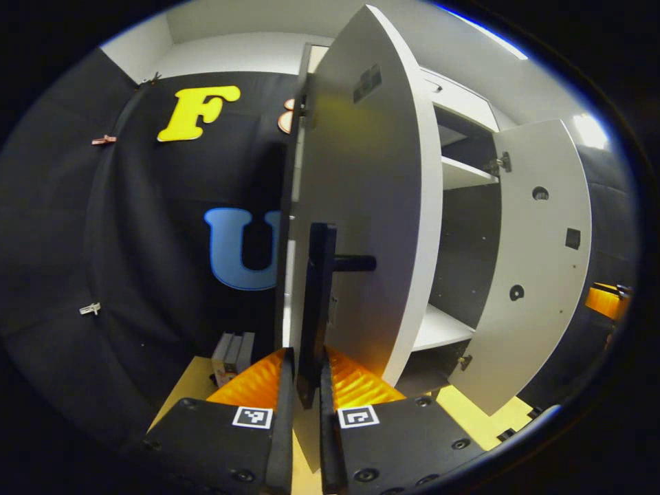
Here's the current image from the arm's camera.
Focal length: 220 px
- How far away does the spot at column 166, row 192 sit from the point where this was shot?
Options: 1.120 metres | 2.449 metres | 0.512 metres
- 0.512 metres
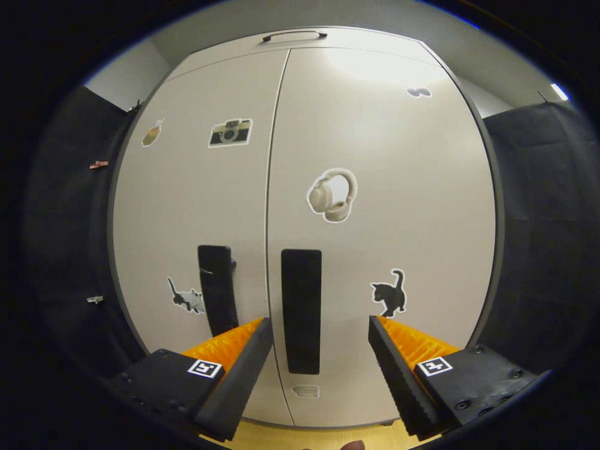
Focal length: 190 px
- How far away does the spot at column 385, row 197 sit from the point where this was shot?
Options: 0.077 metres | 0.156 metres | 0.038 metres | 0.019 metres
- 0.156 metres
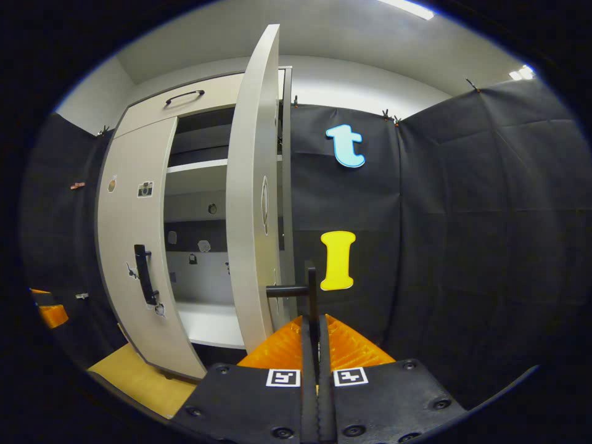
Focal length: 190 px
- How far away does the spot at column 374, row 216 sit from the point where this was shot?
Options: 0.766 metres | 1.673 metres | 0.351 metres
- 0.766 metres
